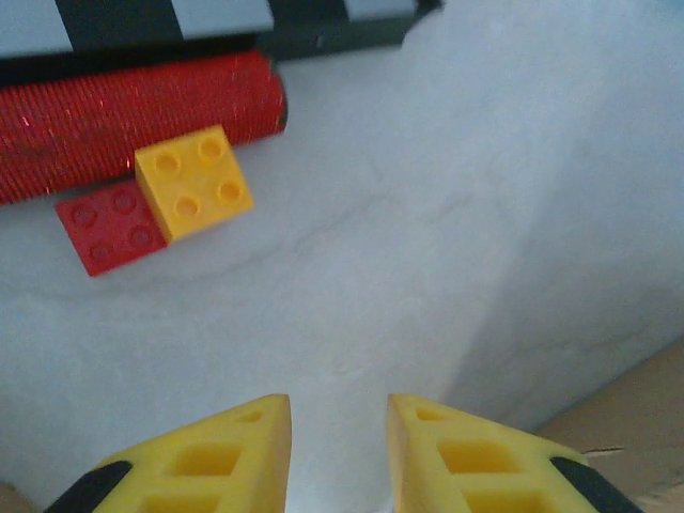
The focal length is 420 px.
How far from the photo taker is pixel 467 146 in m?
0.277

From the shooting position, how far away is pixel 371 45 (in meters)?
0.240

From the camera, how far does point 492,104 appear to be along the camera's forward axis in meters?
0.288

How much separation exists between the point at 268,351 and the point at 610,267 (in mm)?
285

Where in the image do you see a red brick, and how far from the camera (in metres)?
[102, 227], 0.167 metres

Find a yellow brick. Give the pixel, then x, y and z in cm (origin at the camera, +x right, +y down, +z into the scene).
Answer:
(195, 182), at (-4.9, -2.6, 14.6)

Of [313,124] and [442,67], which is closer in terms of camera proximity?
[313,124]

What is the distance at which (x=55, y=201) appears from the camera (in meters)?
0.178

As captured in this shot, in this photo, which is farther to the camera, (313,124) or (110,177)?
(313,124)

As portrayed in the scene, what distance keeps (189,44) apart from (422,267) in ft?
0.558

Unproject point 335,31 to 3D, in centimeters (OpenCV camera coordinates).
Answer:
(0.0, -11.0, 20.3)

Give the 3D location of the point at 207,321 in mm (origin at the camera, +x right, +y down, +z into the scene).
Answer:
(-62, 31, 203)

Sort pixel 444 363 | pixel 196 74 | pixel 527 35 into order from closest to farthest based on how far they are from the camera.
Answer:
pixel 196 74
pixel 444 363
pixel 527 35

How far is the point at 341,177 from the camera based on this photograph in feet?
0.776

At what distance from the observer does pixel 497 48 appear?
29.2cm

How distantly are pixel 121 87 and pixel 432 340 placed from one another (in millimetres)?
207

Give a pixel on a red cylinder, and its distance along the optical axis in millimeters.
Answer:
[128, 123], 157 millimeters

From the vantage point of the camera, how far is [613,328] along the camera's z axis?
0.333 metres

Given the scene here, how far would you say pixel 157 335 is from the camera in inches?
7.61

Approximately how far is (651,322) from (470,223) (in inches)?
8.34
